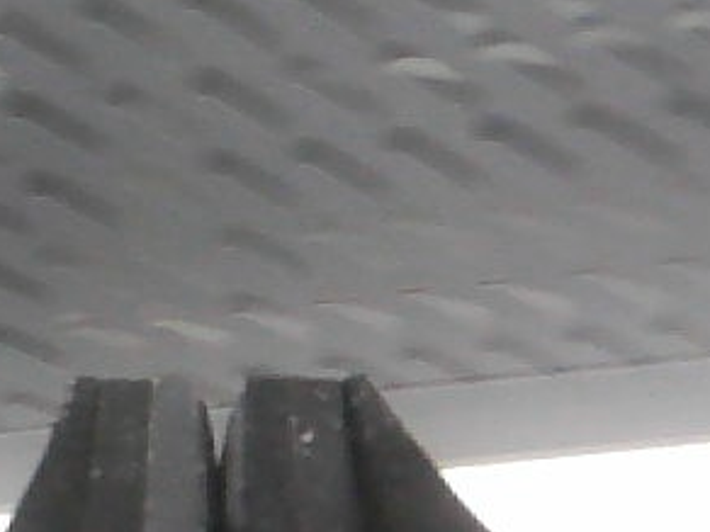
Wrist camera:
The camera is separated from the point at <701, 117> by 8.1 in.
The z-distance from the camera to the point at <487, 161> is 8.2 in.
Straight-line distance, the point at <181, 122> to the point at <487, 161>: 2.1 in.
